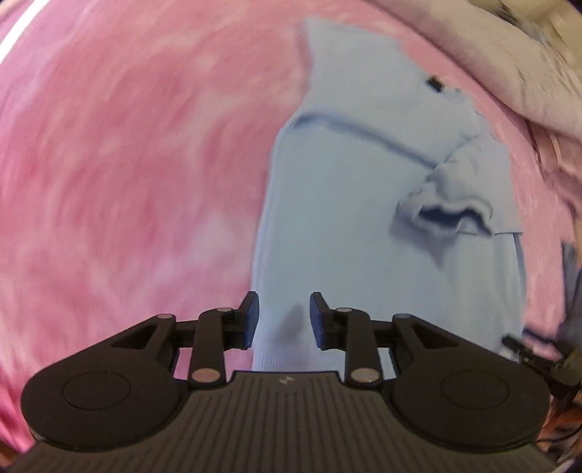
range to the pink cover at (127, 163) ... 185 millimeters.
est. distance the pink cover at (127, 163) to pixel (494, 109) ... 700 millimeters.
pixel (494, 109) camera depth ... 443 millimeters.
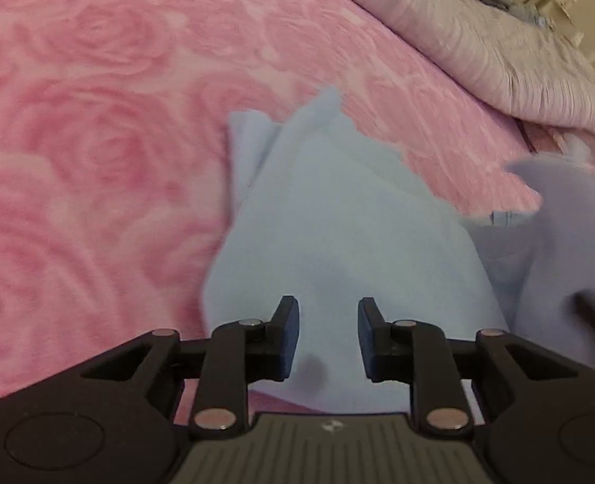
range to the pink rose-patterned bed cover at (74, 93) ... 203 millimeters.
est. distance pixel (441, 79) to the pink rose-patterned bed cover at (74, 93) ... 676 millimeters.
the rolled lilac-grey quilt at (446, 2) camera depth ... 700 millimeters.
